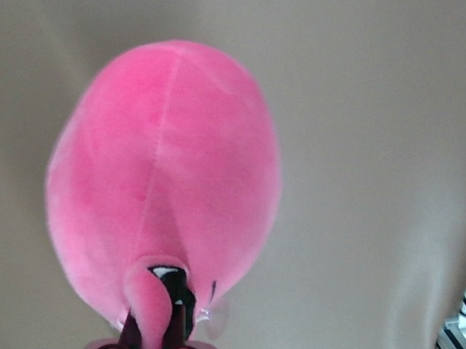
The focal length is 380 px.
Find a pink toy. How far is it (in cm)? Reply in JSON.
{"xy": [165, 172], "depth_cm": 17.0}
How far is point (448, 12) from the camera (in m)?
0.369
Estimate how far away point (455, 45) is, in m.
0.386
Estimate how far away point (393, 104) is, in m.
0.422
